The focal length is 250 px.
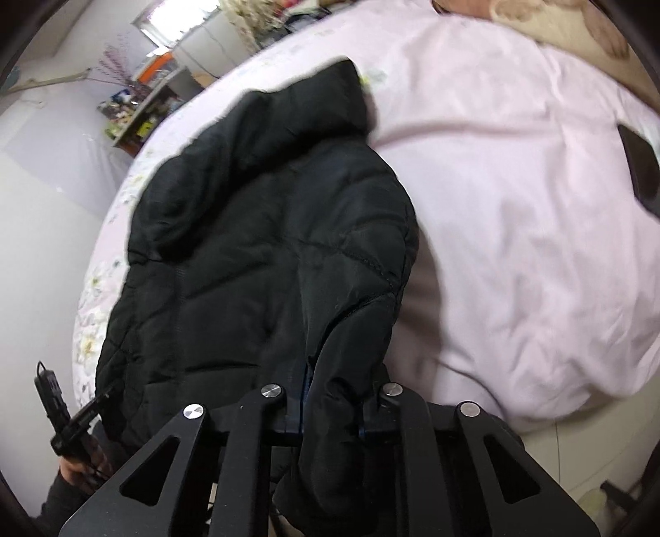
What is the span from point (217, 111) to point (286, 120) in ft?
1.741

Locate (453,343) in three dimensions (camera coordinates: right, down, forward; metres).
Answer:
(0.082, 0.044, 0.148)

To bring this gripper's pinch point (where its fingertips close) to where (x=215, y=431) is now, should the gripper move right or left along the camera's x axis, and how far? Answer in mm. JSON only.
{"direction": "left", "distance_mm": 35}

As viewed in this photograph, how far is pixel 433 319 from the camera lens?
0.159m

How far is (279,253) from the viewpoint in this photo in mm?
200

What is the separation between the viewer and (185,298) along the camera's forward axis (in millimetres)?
243

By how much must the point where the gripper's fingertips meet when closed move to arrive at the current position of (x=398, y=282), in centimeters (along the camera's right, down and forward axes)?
(3.6, -3.4, 0.0)

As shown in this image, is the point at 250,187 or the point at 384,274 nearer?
the point at 384,274

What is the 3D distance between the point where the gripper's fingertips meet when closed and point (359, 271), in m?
0.042

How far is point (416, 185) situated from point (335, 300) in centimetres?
14.5

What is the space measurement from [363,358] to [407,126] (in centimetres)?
24.9

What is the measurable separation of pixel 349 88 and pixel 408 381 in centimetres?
30.7

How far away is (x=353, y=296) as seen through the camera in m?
0.118

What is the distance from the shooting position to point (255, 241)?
0.219m

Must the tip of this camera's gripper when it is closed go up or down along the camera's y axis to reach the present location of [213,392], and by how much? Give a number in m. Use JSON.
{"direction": "down", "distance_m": 0.061}

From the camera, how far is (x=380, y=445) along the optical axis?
0.068 meters

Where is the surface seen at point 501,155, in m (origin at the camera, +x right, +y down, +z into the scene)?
(0.162, -0.113, 0.174)

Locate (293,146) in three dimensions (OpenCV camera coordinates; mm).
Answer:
(-36, -142, 248)

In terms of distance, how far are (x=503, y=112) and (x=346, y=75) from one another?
197 millimetres

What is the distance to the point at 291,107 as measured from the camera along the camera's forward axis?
0.251 meters

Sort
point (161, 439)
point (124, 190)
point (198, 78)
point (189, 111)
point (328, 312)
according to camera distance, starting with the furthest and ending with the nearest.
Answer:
point (198, 78)
point (189, 111)
point (124, 190)
point (328, 312)
point (161, 439)

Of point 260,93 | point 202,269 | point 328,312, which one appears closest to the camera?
point 328,312

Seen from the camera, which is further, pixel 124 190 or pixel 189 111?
pixel 189 111

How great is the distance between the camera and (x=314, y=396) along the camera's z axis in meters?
0.081

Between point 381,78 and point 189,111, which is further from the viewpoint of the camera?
point 189,111

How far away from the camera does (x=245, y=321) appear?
0.192 meters

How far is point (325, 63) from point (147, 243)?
504 mm
